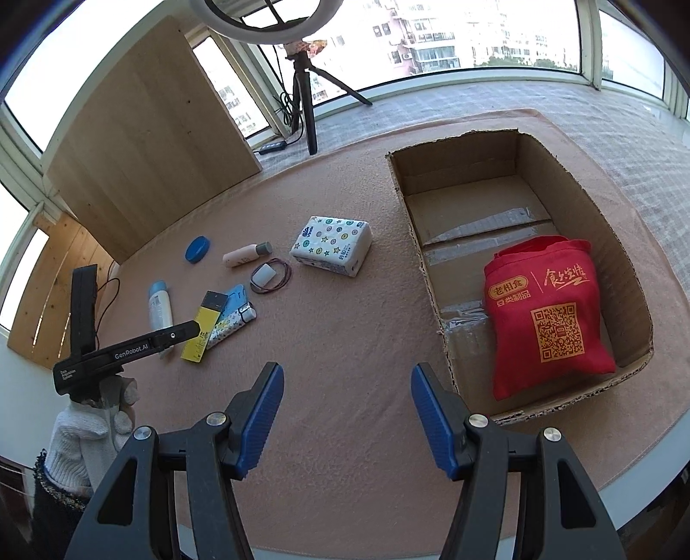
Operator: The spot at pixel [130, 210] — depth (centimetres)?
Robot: 46.2 centimetres
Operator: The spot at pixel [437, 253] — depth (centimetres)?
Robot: 24.3 centimetres
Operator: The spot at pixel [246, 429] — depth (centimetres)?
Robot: 7.3 centimetres
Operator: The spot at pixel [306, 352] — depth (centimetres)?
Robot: 25.2 centimetres
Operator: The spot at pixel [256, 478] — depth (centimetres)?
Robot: 20.6 centimetres
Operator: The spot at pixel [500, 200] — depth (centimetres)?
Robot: 24.5 centimetres
